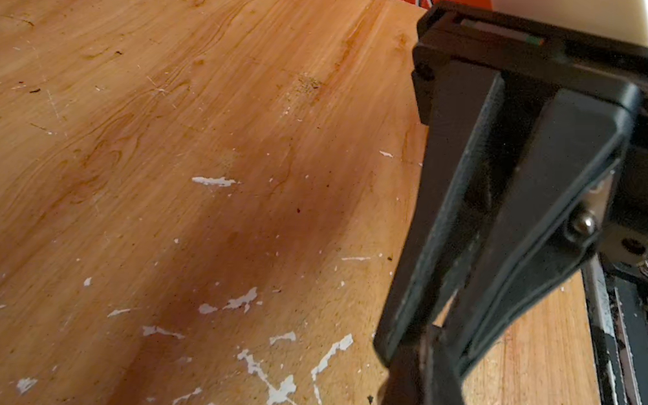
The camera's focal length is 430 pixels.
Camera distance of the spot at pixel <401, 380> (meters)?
0.09 m
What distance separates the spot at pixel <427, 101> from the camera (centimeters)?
15 cm
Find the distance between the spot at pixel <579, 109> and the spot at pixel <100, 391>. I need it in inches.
10 in
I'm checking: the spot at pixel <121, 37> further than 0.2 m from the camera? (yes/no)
yes
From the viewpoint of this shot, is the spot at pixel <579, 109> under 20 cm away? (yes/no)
yes
